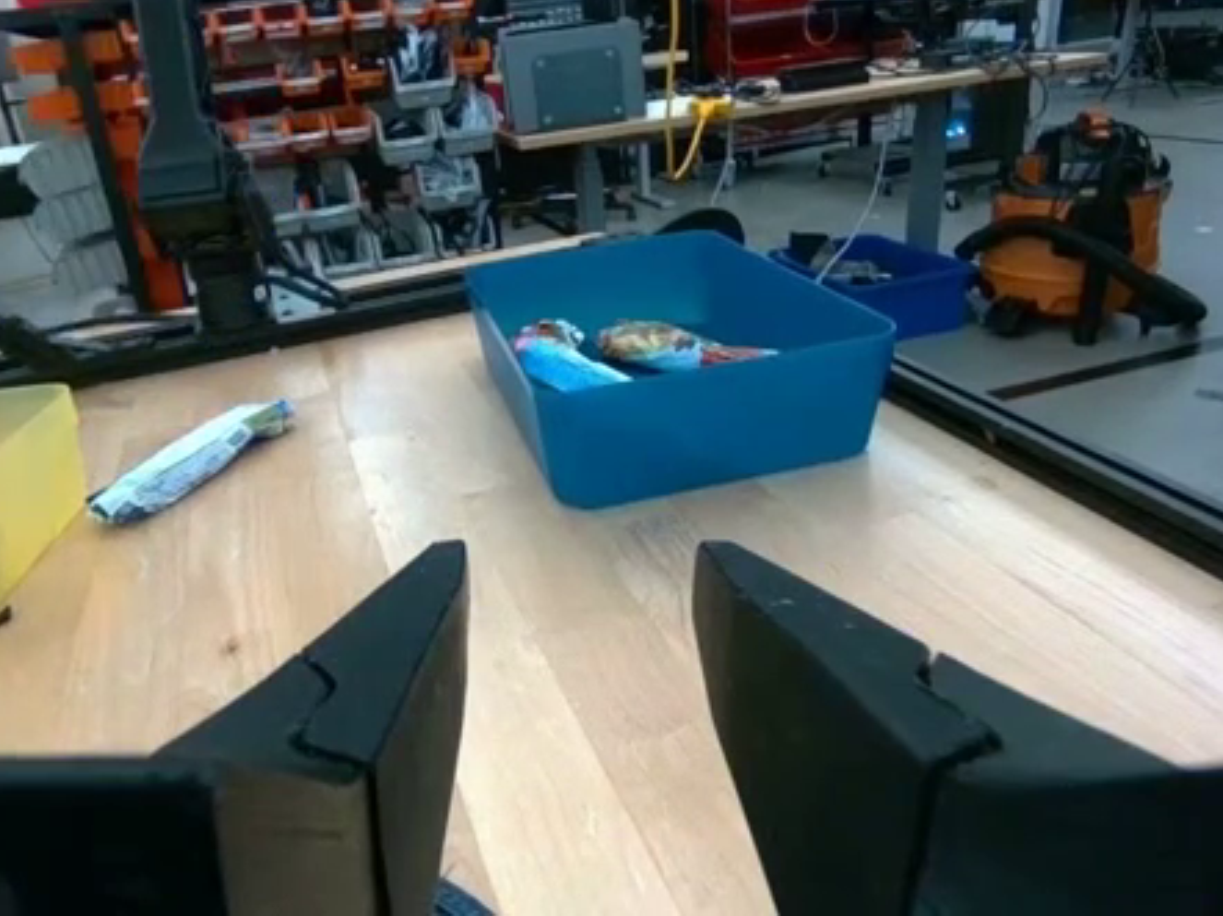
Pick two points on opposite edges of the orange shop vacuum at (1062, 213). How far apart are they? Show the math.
Physical size ≈ 56.6 cm
Edges: (1042, 134), (1095, 338)
Apparent size = √((1095 − 1042)² + (338 − 134)²) = 211 px
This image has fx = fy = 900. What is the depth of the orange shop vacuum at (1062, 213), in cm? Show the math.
Depth = focal length × physical size / apparent size = 900 × 56.6 / 211 = 241.4 cm
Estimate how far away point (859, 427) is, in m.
0.454
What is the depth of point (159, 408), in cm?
66.2
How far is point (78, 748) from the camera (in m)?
0.340
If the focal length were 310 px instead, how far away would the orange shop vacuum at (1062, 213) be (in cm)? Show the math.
Depth = focal length × physical size / apparent size = 310 × 56.6 / 211 = 83.2 cm
